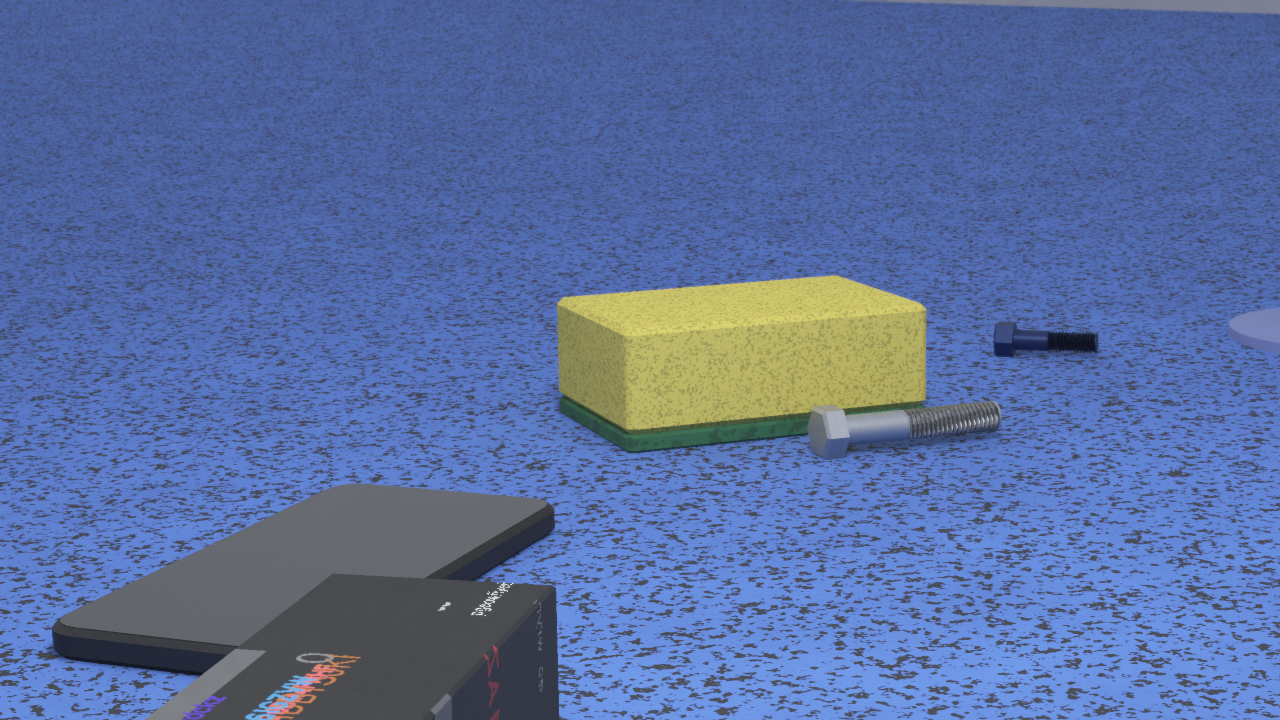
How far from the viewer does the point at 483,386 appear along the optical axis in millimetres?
888

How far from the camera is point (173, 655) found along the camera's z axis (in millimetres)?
567

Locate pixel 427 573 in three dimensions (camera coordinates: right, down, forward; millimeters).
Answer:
(-54, 54, 619)

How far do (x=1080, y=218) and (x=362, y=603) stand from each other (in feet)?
2.815

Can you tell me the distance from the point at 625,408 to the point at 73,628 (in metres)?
0.243

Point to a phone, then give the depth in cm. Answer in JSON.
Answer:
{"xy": [289, 563], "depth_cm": 63.0}

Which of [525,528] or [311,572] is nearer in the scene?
[311,572]

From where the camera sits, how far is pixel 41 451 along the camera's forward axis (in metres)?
0.797

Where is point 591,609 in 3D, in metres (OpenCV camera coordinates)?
(-0.012, 0.063, 0.614)

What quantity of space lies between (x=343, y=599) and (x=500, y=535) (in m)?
0.158

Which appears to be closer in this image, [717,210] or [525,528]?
[525,528]

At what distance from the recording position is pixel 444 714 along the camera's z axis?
0.436m

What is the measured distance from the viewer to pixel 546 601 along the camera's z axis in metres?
0.500

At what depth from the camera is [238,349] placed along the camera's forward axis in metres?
0.967

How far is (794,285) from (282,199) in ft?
2.100

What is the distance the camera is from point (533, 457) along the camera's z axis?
77.7 centimetres

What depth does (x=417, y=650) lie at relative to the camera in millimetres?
464

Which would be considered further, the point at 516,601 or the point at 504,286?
the point at 504,286
